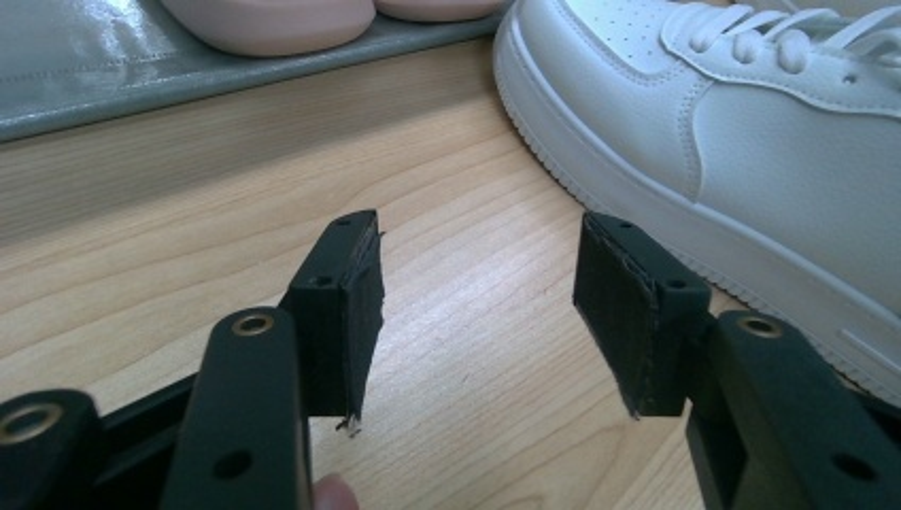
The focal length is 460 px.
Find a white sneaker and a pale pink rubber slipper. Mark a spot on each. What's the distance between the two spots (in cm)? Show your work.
White sneaker: at (704, 113), depth ≈ 17.5 cm
Pale pink rubber slipper: at (249, 26), depth ≈ 18.6 cm
Gap across the image ≈ 18.3 cm
Depth gap = 18.6 − 17.5 = 1.1 cm
Total distance = √(gap across the image² + depth gap²) = √(18.3² + 1.1²) = 18.3 cm
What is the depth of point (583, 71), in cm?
19.0
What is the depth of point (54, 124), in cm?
16.7
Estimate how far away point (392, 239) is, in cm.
17.8
